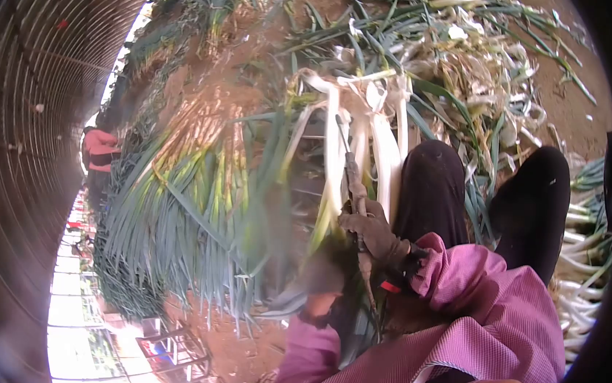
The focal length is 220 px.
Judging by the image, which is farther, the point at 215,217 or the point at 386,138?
the point at 215,217

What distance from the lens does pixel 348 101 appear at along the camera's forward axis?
53.0 centimetres

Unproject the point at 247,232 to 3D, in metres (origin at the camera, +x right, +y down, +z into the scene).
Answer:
(-0.181, 0.129, 0.669)

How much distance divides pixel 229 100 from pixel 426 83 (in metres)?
0.734

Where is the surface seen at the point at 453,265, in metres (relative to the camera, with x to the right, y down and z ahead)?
(0.236, 0.116, 0.284)

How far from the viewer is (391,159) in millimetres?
441

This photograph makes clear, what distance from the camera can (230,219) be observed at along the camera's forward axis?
69.7 centimetres

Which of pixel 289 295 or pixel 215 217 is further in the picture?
pixel 215 217

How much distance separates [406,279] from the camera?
0.317 meters

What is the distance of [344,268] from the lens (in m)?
0.416

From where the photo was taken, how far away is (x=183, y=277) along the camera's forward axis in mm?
772

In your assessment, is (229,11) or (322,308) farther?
(229,11)

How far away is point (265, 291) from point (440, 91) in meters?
0.787

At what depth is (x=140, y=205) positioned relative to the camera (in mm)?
712

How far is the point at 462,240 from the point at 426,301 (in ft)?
0.445

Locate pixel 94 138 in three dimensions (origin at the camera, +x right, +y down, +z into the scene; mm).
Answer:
(-2532, -624, 1725)

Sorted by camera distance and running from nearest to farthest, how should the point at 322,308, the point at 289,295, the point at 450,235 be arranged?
the point at 450,235 < the point at 322,308 < the point at 289,295

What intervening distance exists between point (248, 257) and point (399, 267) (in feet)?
1.553

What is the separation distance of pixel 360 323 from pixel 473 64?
2.461 ft

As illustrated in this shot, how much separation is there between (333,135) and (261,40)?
1.335 meters

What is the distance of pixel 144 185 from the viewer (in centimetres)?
73.4

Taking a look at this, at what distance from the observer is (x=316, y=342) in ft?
1.124

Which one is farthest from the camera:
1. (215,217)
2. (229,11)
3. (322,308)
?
(229,11)
